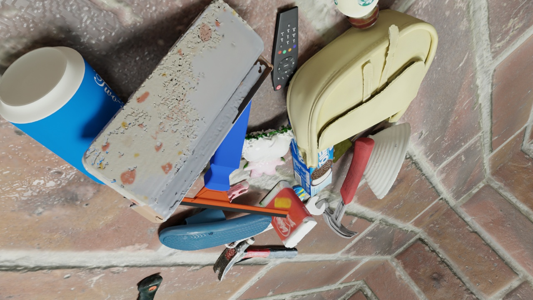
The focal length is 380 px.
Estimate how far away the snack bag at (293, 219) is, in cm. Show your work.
Endpoints: (270, 190), (303, 238)
Real size: about 11.5 cm
Apparent size = sqrt((303 - 270)^2 + (238 - 190)^2) = 58 px
Distance from the camera = focal length * real size / apparent size = 380 * 11.5 / 58 = 75.3 cm
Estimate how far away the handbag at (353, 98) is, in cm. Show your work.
Endpoints: (290, 122), (438, 38)
Real size: about 24.5 cm
Apparent size = sqrt((438 - 290)^2 + (122 - 38)^2) = 170 px
Distance from the camera = focal length * real size / apparent size = 380 * 24.5 / 170 = 54.8 cm
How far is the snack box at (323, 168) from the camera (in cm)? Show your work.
Endpoints: (292, 139), (313, 196)
Real size: about 11.2 cm
Apparent size = sqrt((313 - 292)^2 + (196 - 139)^2) = 61 px
Distance from the camera = focal length * real size / apparent size = 380 * 11.2 / 61 = 69.8 cm
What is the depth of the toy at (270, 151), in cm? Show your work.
Endpoints: (269, 129), (269, 175)
Real size: about 7.5 cm
Apparent size = 175 - 129 = 46 px
Distance from the camera = focal length * real size / apparent size = 380 * 7.5 / 46 = 62.0 cm
